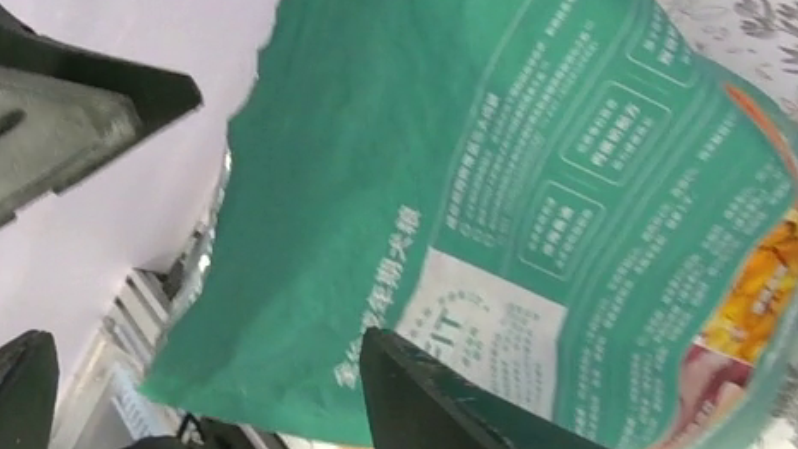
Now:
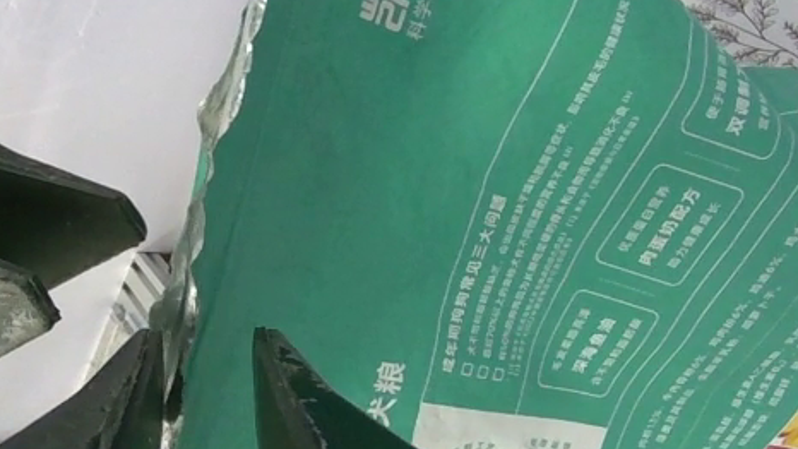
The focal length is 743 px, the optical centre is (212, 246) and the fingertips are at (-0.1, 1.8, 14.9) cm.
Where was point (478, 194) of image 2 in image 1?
[478, 91]
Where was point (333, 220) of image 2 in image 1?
[373, 83]
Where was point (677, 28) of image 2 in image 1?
out of view
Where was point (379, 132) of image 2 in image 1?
[409, 26]
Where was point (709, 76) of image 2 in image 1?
[648, 18]
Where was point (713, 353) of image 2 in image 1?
[645, 247]
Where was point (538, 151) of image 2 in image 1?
[523, 62]
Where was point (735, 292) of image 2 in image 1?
[661, 194]
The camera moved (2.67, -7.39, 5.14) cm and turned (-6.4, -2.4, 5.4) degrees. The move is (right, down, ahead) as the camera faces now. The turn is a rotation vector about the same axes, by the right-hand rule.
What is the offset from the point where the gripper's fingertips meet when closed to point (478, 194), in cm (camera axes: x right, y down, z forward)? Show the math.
Match in image 1: (478, 91)
Lens distortion: small
With the camera's turn undone = (478, 91) rotated by (6.4, 2.4, -5.4) degrees = (502, -29)
Disparity in y = -29 − 194 = -223 px
Pixels from centre = -29 − 246 = -275 px
Depth = (focal length × move down − pixels from centre × move ahead) / disparity = (743 × (-7.39) − (-275) × 5.14) / (-223) = (-5490.77 − (-1413.5)) / (-223) = -4077.27 / (-223) = 18.3 cm
Right of the camera = (x − centre x) × depth / focal length = (478 − 212) × 18.3 / 743 = 6.6 cm
Down from the camera = (y − centre y) × depth / focal length = (194 − 246) × 18.3 / 743 = -1.3 cm
Offset = (right, down, depth) − fingertips = (6.6, -1.3, 18.3) − (-0.1, 1.8, 14.9) = (6.7, -3.1, 3.4) cm
Would the fingertips close on that exact spot? no
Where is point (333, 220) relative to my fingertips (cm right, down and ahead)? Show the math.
Match in image 1: (373, 83)
Lens distortion: small
With the camera's turn undone = (373, 83) rotated by (6.4, 2.4, -5.4) degrees = (391, -25)
Disparity in y = -25 − 220 = -245 px
Pixels from centre = -25 − 246 = -271 px
Depth = (focal length × move down − pixels from centre × move ahead) / disparity = (743 × (-7.39) − (-271) × 5.14) / (-245) = (-5490.77 − (-1392.94)) / (-245) = -4097.83 / (-245) = 16.7 cm
Right of the camera = (x − centre x) × depth / focal length = (333 − 212) × 16.7 / 743 = 2.7 cm
Down from the camera = (y − centre y) × depth / focal length = (220 − 246) × 16.7 / 743 = -0.6 cm
Offset = (right, down, depth) − fingertips = (2.7, -0.6, 16.7) − (-0.1, 1.8, 14.9) = (2.8, -2.4, 1.8) cm
Would the fingertips close on that exact spot? no
